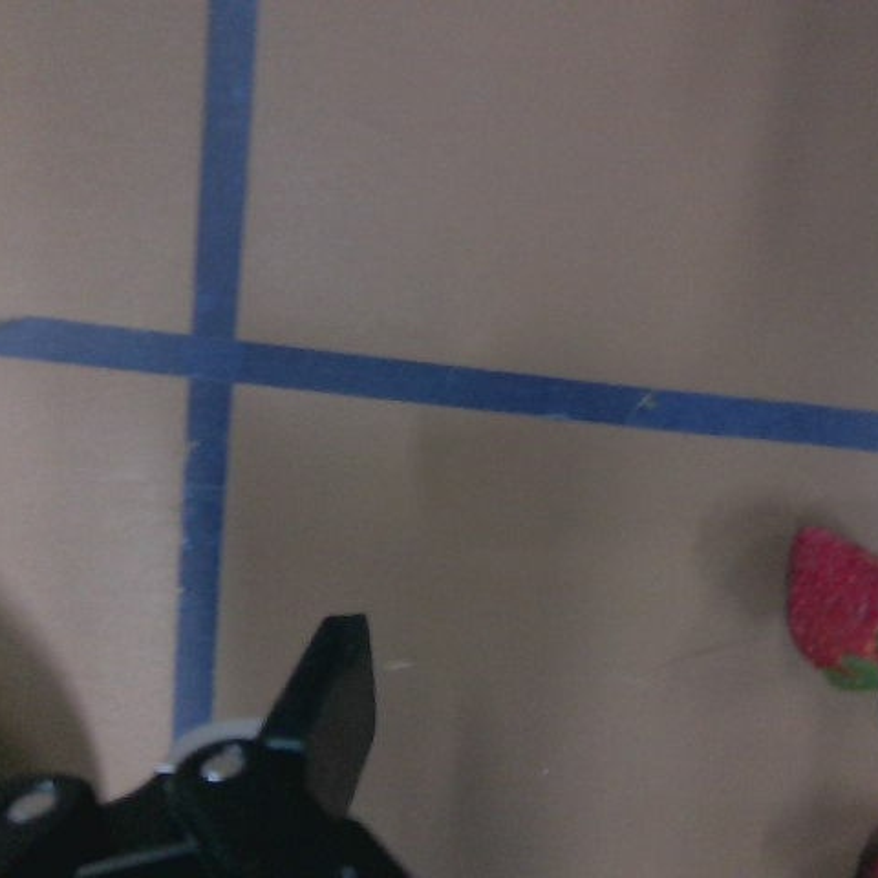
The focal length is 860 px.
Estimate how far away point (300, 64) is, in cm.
17.6
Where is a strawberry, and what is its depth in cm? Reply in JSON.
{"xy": [847, 593], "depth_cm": 19.4}
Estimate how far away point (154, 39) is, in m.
0.173
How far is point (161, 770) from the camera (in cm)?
21.7
